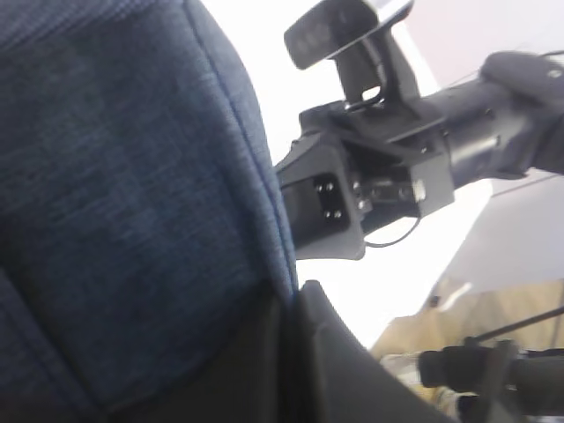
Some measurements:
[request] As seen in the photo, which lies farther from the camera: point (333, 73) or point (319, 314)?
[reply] Depth comparison of point (333, 73) and point (319, 314): the farther is point (333, 73).
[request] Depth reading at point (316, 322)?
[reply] Measured from the camera, point (316, 322) is 3.6 inches away.
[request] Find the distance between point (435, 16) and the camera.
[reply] Point (435, 16) appears at a camera distance of 31.6 inches.
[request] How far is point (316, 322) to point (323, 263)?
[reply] The actual distance between point (316, 322) and point (323, 263) is close to 13.3 inches.
